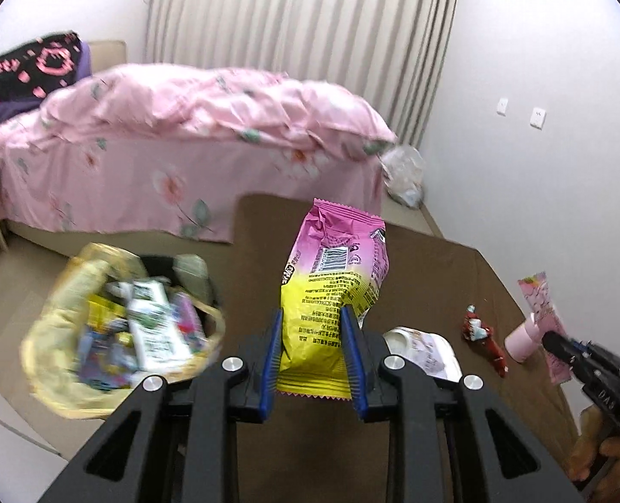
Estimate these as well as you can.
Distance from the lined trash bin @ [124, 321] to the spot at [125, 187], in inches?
20.2in

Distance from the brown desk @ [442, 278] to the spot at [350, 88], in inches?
81.0in

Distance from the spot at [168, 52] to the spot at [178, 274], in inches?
102.5in

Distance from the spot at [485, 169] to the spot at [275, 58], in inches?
71.8in

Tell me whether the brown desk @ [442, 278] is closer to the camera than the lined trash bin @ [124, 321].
no

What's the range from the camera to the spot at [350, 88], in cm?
189.6cm

